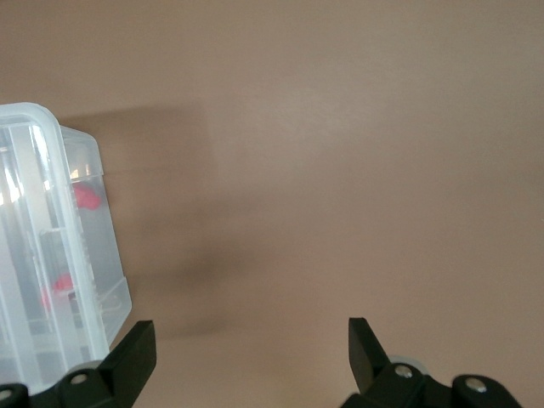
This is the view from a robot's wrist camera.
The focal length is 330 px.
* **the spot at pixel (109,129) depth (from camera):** 56.4 cm
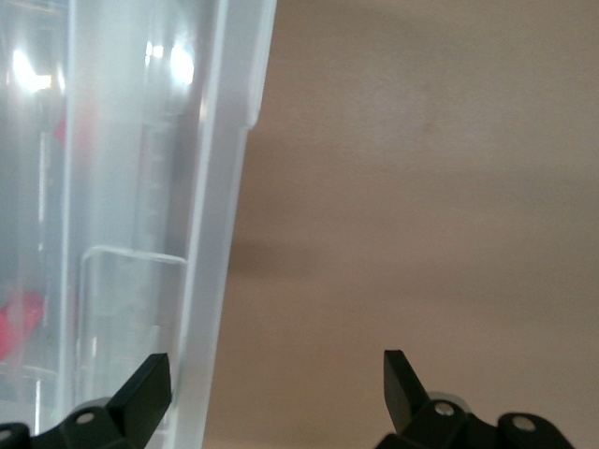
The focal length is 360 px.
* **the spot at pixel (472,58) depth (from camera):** 28.6 cm
